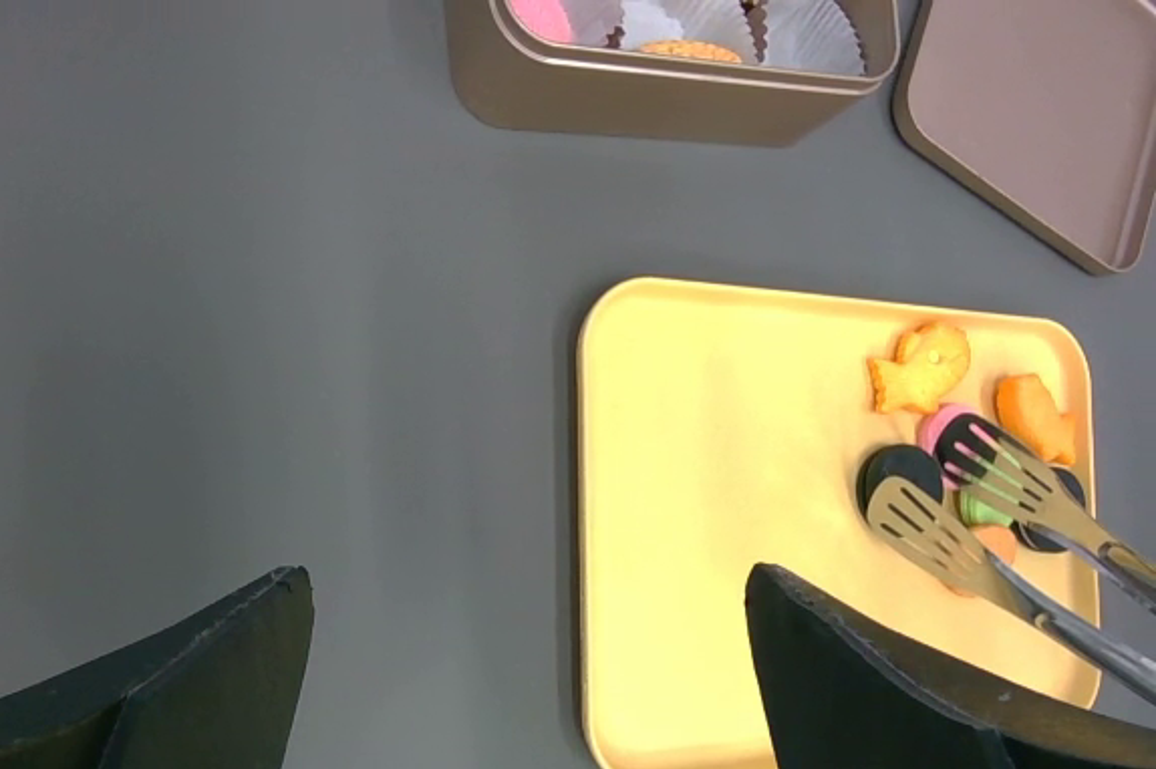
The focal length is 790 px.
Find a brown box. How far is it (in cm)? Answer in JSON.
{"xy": [522, 81], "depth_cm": 30.1}
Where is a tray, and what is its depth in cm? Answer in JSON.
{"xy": [728, 427], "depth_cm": 36.1}
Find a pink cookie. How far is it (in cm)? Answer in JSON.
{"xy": [935, 423], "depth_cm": 39.6}
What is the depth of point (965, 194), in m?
0.422
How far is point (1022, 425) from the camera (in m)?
0.406
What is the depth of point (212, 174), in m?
0.292
